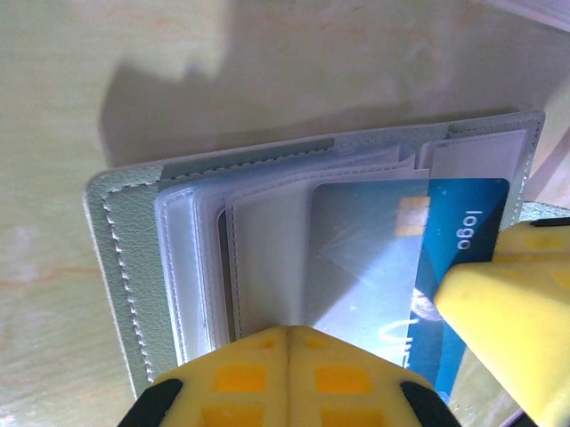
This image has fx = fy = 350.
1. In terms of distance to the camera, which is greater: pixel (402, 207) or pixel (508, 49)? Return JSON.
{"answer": "pixel (508, 49)"}
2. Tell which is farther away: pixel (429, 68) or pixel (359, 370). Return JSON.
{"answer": "pixel (429, 68)"}
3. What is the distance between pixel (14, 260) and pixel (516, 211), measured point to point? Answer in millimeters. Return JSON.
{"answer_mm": 174}
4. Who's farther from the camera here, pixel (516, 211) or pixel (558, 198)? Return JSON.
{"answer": "pixel (558, 198)"}
